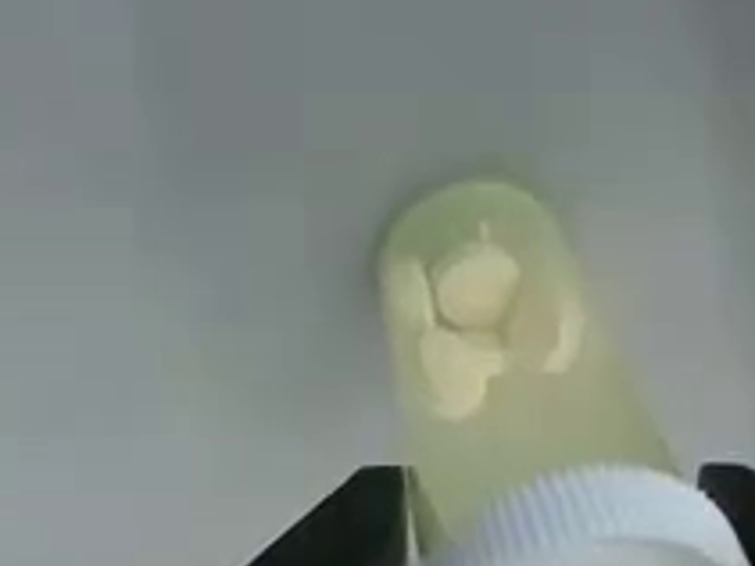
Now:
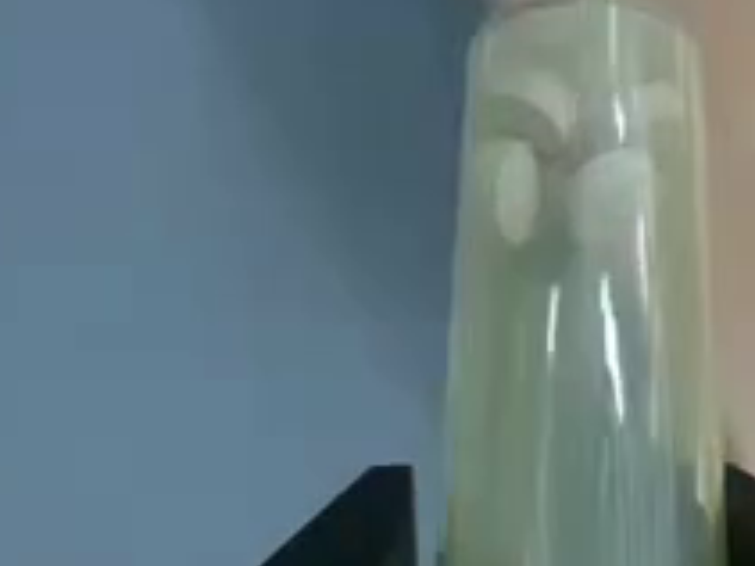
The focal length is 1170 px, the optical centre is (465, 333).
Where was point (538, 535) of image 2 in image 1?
moved
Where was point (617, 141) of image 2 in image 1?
moved
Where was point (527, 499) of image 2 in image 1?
moved
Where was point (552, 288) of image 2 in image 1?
moved
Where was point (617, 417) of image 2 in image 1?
moved
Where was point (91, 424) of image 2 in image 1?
[198, 375]
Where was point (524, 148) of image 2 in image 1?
moved
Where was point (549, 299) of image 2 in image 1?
moved
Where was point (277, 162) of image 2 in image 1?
out of view
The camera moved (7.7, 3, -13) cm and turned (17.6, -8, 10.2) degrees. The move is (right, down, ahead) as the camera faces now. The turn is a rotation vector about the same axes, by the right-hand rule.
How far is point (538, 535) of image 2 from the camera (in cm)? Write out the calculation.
Same point in image 1: it moved, so can't triangulate
Estimated depth ~ 8.4 cm
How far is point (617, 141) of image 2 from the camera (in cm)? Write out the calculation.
Same point in image 1: it moved, so can't triangulate
Estimated depth ~ 9.7 cm
